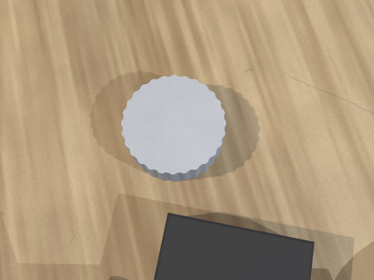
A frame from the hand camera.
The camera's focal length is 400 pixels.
How much farther from the viewer is the spot at pixel 234,22 than the cap at pixel 173,128? Report lengths in mm. A rough figure will do.
29 millimeters
Find the real distance, not the image one, between the cap at pixel 173,128 and the spot at pixel 150,223. Report lengths in mm. A rough figure will do.
38 millimeters
Compare the spot at pixel 325,232 with the spot at pixel 248,38: which one is closer to the camera?
the spot at pixel 325,232
How far is the spot at pixel 352,137 from where the picture was taken? Report lengths in mm. A rough figure will do.
161 millimeters
How much distance separates the camera from the spot at pixel 150,223? Report lengths in mm. A rough figure will do.
152 millimeters
